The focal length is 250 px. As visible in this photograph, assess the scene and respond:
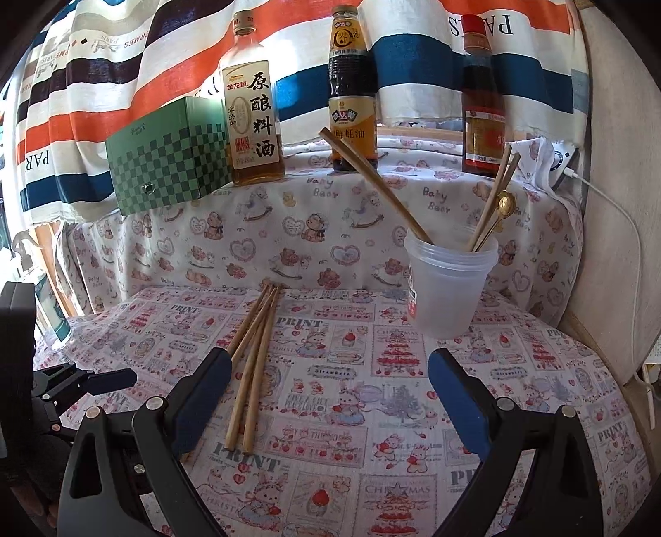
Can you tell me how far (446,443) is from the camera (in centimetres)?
14.4

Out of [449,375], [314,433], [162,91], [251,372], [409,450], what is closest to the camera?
[449,375]

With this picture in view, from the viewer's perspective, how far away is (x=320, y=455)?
14.9 centimetres

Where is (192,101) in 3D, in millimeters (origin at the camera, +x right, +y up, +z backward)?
(-160, 206, -209)

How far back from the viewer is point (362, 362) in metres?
0.227

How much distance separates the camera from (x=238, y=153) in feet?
0.873

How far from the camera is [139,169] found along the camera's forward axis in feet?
0.800

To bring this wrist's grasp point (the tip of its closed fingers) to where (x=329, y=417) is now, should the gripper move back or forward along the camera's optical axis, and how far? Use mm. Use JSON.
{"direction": "forward", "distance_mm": 49}

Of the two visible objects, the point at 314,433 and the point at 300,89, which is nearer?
the point at 314,433

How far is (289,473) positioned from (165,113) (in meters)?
0.375

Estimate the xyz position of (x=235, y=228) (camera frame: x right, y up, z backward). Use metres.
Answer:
(-0.120, 0.064, -0.300)

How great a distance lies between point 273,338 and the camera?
26.2 cm

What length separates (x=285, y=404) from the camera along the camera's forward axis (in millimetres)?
190

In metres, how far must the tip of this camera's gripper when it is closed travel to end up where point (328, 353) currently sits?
0.116

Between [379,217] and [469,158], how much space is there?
0.519 ft

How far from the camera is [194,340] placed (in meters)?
0.259

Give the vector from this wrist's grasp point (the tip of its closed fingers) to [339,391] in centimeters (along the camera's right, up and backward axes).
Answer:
(0.7, -5.9, -7.1)

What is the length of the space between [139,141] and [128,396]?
12.00 inches

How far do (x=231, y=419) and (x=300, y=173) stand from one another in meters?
0.296

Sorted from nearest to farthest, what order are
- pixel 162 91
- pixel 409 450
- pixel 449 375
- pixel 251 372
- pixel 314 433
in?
pixel 449 375, pixel 409 450, pixel 314 433, pixel 251 372, pixel 162 91

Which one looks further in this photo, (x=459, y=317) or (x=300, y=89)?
(x=300, y=89)

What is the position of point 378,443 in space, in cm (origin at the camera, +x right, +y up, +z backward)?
(3.5, -11.9, -15.4)

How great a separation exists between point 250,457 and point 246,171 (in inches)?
11.79

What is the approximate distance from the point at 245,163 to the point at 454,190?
24.8 cm

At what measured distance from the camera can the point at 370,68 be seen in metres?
0.222

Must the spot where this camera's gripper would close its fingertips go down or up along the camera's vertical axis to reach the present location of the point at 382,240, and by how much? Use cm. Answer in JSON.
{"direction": "up", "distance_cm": 8.2}
